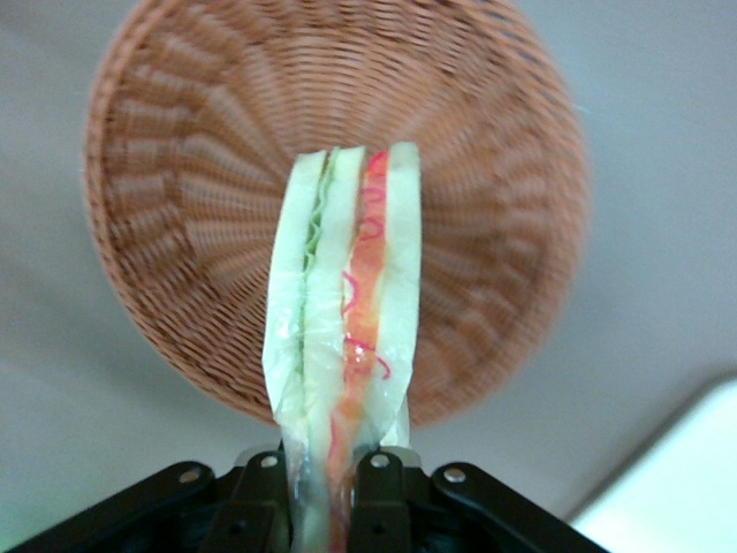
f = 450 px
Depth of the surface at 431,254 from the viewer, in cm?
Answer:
It's 29.4 cm away.
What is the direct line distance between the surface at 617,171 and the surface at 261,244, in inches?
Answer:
Somewhere around 9.3 in.
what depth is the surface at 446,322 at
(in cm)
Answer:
Estimated at 30.7 cm.
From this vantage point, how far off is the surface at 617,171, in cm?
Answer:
About 27.4 cm.
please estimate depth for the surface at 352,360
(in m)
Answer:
Somewhere near 0.138 m.
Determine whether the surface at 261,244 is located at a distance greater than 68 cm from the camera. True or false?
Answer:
False
